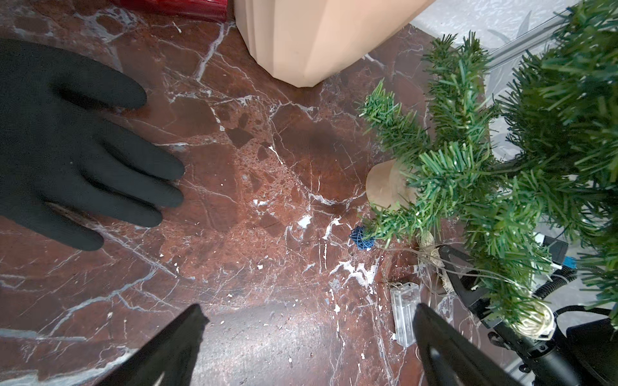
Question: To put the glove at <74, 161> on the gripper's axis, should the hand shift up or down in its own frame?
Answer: up

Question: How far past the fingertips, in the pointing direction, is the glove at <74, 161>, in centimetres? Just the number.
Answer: 10.0

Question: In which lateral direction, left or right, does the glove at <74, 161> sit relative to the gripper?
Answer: left

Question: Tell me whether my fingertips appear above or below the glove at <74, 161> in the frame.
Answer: below

